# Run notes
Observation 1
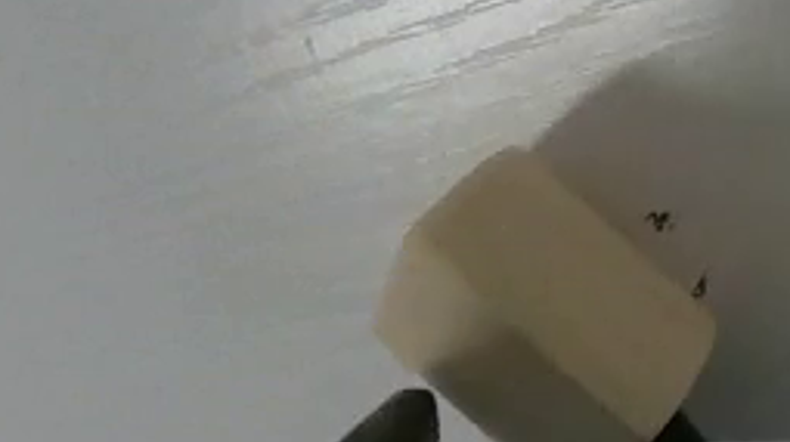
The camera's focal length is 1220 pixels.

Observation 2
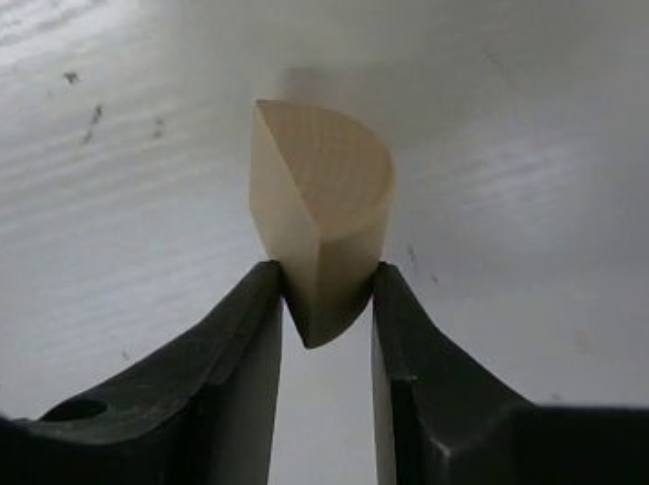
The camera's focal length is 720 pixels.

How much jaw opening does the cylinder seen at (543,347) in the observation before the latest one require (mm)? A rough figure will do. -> 33
